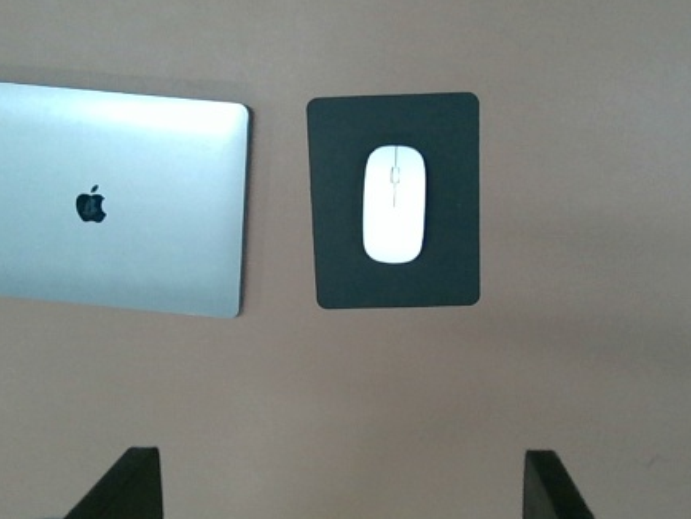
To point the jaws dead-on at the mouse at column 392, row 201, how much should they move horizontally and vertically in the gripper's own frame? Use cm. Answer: Right by 2.1 centimetres, up by 7.0 centimetres.
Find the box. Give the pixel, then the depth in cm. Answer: Box not visible.
